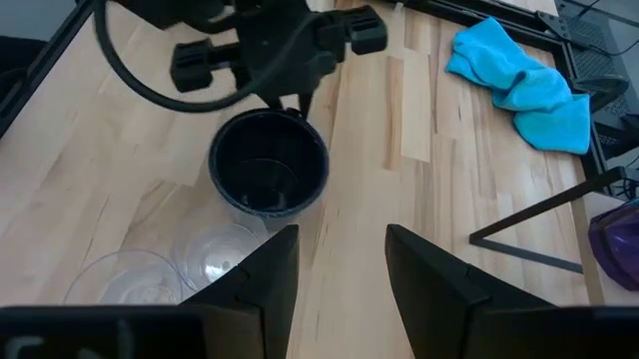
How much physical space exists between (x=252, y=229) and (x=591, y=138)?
533 mm

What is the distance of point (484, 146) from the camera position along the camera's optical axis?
0.46 m

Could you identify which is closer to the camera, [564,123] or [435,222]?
[435,222]

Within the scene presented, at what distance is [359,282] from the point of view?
0.34 m

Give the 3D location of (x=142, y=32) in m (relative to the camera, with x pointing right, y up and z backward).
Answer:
(-0.225, 0.194, -0.416)

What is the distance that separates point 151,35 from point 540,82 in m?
0.54

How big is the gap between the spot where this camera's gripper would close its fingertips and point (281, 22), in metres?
0.18

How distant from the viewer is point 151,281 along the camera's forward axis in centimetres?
29.9

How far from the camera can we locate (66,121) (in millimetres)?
344

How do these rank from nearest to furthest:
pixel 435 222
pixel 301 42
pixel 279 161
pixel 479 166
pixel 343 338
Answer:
pixel 301 42 → pixel 343 338 → pixel 279 161 → pixel 435 222 → pixel 479 166

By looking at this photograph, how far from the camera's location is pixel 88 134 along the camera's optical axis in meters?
0.34

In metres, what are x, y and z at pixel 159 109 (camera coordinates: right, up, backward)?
(-0.182, 0.085, -0.375)

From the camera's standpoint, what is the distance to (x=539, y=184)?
455 mm

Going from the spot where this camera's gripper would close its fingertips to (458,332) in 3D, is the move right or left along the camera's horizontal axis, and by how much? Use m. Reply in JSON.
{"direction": "right", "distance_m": 0.018}

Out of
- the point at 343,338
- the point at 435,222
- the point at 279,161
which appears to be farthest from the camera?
the point at 435,222

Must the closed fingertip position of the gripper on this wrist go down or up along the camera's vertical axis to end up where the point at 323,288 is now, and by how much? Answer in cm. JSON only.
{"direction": "down", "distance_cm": 9.0}

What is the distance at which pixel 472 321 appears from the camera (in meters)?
0.06

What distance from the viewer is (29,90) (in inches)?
13.78

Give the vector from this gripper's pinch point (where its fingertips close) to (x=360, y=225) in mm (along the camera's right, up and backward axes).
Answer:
(40, -31, -260)

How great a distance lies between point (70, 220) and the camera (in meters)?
0.30

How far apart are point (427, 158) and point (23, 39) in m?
0.51

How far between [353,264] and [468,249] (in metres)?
0.15

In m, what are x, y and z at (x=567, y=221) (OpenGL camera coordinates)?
(0.345, -0.055, -0.440)

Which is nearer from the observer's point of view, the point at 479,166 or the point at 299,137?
the point at 299,137

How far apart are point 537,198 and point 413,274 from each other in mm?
454

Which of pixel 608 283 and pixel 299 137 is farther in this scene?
pixel 299 137

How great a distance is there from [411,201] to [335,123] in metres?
0.14
